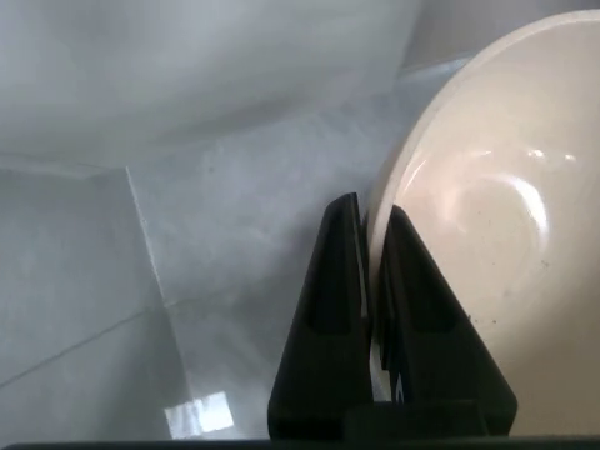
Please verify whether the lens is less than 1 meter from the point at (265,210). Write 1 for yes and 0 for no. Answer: 1
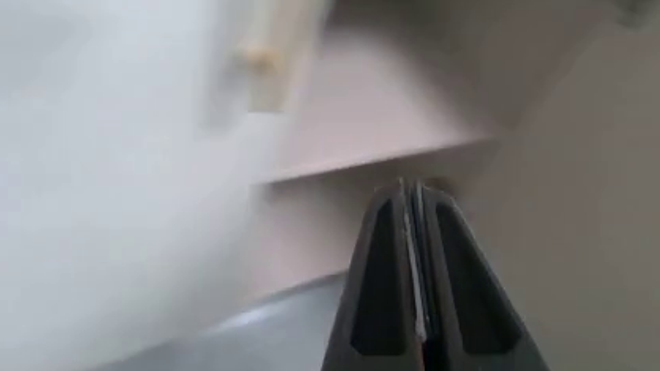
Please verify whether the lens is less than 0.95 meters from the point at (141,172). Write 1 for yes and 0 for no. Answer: 1
